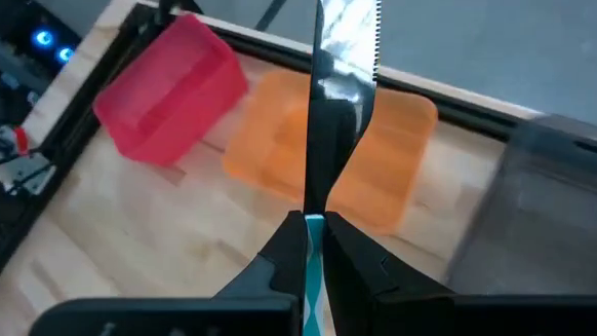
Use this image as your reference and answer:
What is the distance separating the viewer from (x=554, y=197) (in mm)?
301

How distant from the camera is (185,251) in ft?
1.305

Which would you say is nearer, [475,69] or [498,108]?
[498,108]

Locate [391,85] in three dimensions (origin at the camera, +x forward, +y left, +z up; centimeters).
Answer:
(37.8, -10.3, 9.1)

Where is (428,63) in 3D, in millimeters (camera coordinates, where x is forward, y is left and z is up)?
(1202, -457, 369)

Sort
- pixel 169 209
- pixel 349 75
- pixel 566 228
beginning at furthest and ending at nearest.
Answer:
pixel 169 209, pixel 566 228, pixel 349 75

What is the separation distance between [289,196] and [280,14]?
1.291m

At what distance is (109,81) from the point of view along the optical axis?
1.762 feet

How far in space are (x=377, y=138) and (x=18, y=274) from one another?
1.771 ft

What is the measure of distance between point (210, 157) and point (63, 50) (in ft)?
5.317

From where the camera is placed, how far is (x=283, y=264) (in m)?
0.070

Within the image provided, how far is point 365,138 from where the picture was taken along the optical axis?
14.75 inches

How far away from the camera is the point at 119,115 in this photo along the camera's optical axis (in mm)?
459

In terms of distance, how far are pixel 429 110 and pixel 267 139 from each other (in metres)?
0.183

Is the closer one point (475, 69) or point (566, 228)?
point (566, 228)

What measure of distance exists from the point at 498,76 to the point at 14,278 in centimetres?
131.7

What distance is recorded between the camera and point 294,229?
90mm

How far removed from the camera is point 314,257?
102 mm

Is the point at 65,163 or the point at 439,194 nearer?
the point at 439,194

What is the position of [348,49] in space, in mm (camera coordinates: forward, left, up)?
(90, -13, 31)

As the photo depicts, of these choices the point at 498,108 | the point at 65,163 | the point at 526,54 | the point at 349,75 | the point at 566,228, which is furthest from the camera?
the point at 526,54

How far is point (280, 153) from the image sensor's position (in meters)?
0.405

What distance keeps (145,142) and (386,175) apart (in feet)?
0.925
